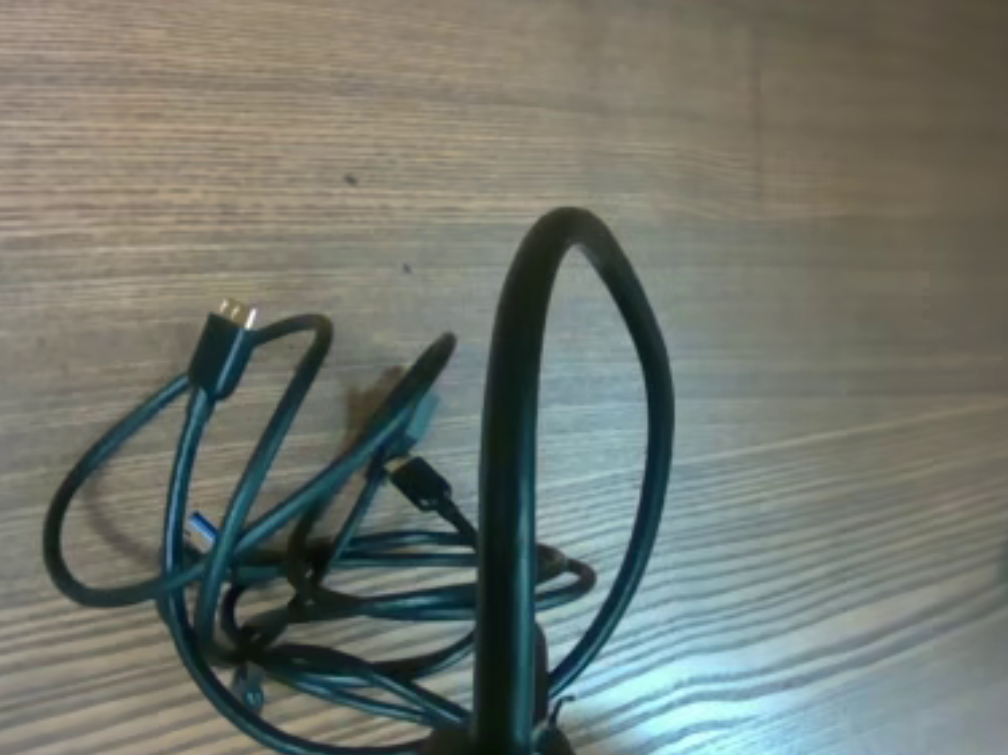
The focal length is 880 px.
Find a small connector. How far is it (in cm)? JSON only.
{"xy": [224, 342], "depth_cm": 32.5}
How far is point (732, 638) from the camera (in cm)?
46.2
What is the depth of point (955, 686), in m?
0.556
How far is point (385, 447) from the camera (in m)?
0.355
